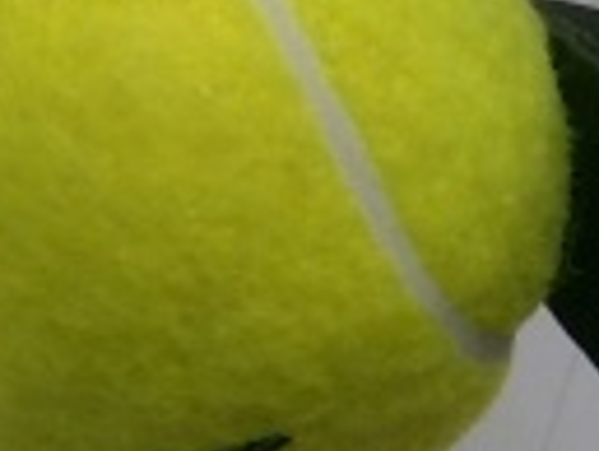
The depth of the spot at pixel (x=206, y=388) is 0.076 m.
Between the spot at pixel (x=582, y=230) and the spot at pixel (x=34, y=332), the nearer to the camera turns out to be the spot at pixel (x=34, y=332).
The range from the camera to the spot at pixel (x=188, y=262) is 0.073 m.
